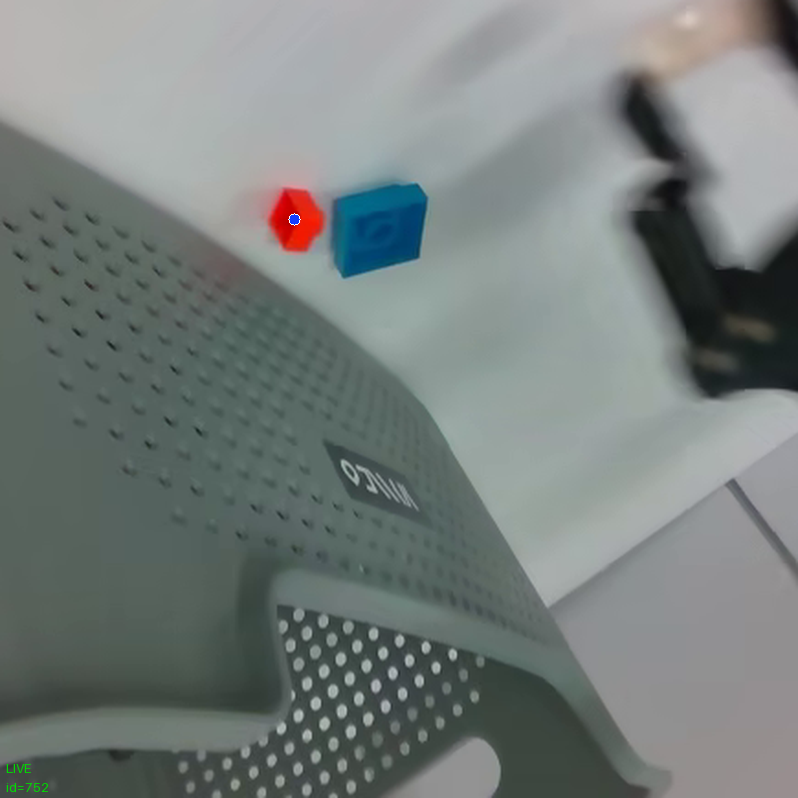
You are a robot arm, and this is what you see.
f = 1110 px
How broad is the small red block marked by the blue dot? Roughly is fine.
2 centimetres
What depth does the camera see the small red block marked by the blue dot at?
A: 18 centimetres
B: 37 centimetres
B
